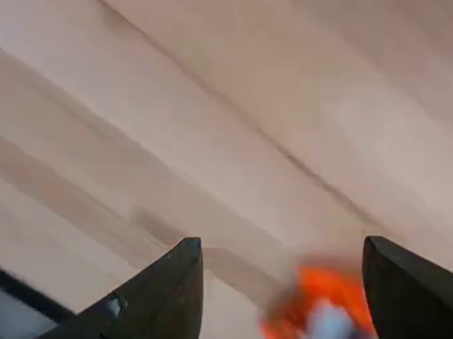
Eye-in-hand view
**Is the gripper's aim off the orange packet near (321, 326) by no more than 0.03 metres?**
No.

